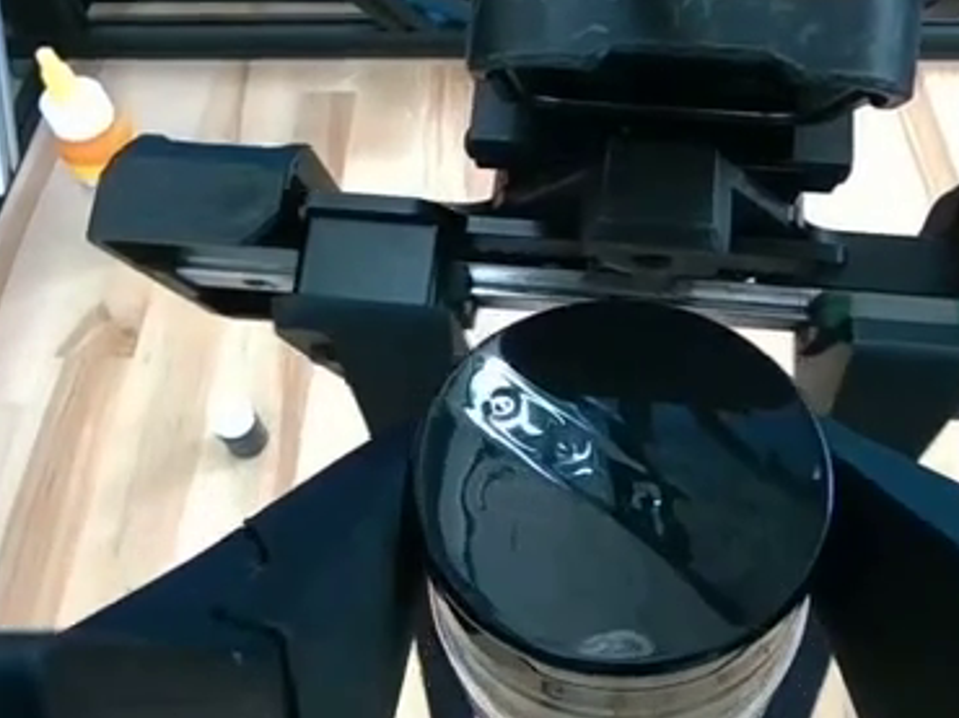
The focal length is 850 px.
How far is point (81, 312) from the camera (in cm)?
42.8
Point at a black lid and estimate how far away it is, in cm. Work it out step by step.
Location: (623, 483)
Edges: (415, 487), (830, 487)
Size in pixels = 830 - 415 = 415 px
Real size ≈ 4.2 cm
Depth = focal length × real size / size in pixels = 850 × 4.2 / 415 = 8.6 cm
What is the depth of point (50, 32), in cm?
50.7
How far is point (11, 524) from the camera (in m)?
0.37
